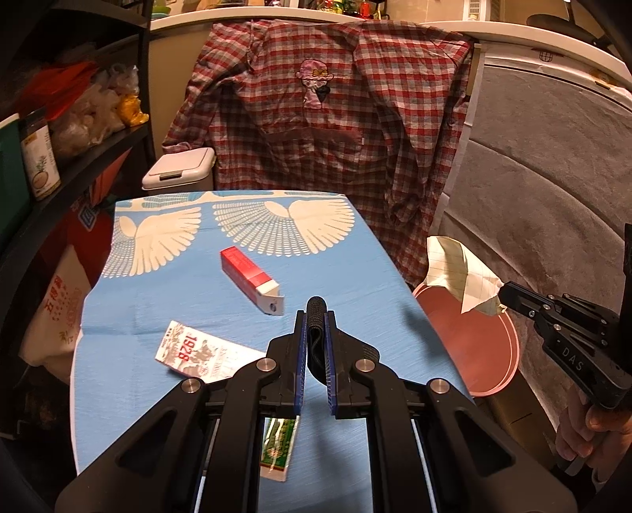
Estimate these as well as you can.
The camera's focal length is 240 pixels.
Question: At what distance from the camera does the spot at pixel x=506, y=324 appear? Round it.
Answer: 37 centimeters

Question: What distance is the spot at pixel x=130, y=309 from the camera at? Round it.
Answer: 25 centimeters

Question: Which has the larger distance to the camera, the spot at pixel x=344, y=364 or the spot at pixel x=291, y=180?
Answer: The spot at pixel x=291, y=180

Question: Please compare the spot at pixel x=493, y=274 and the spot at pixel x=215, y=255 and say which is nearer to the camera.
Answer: The spot at pixel x=493, y=274

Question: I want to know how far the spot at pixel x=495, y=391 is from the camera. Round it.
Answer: 25 centimeters

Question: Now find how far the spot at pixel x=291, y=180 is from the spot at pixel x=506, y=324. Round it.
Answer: 75 centimeters

